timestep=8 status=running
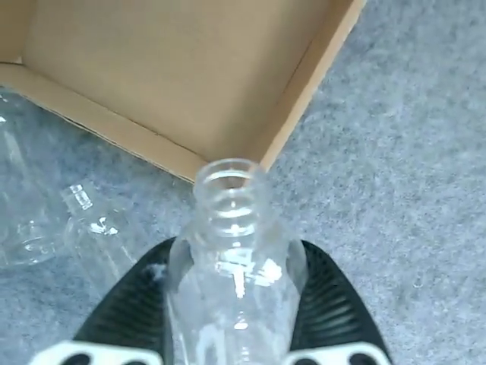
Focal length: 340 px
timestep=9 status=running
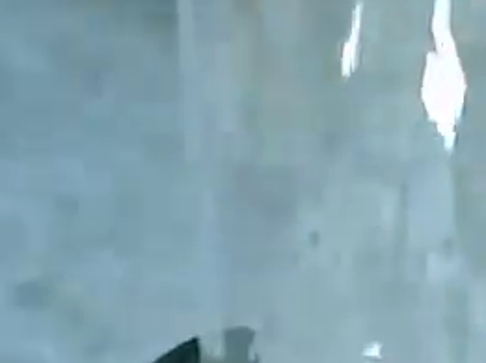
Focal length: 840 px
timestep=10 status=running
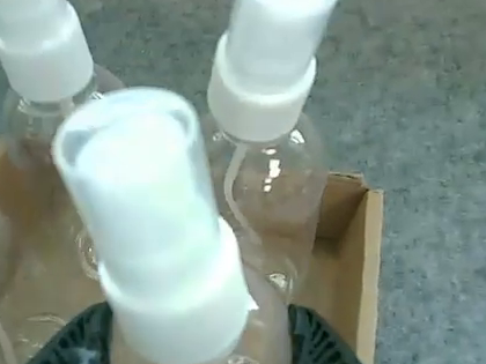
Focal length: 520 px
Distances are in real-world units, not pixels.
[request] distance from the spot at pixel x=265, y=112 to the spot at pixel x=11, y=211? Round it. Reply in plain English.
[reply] Best guess: 15 centimetres.
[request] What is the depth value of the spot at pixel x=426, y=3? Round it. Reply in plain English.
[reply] 33 centimetres or so.
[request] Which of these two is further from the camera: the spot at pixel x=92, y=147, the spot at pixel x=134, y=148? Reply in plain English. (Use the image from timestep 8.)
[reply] The farther one is the spot at pixel x=92, y=147.
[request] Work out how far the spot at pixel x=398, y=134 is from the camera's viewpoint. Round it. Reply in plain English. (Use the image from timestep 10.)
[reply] About 27 centimetres.
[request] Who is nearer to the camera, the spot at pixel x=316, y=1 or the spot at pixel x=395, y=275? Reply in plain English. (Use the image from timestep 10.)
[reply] The spot at pixel x=316, y=1 is closer to the camera.
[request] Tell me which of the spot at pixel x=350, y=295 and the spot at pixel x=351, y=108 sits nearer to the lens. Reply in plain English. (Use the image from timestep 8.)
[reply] the spot at pixel x=350, y=295
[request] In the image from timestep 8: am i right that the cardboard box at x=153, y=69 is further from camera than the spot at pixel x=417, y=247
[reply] no
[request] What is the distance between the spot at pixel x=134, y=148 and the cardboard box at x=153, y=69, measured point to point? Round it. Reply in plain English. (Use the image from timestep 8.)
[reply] About 5 centimetres.
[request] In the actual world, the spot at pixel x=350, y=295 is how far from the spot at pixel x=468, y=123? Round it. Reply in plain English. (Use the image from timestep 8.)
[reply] They're about 17 centimetres apart.
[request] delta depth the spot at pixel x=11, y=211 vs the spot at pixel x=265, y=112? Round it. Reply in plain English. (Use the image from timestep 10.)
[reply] Roughly 11 centimetres.
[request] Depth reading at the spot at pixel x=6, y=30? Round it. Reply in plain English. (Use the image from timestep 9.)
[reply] Its depth is about 21 centimetres.
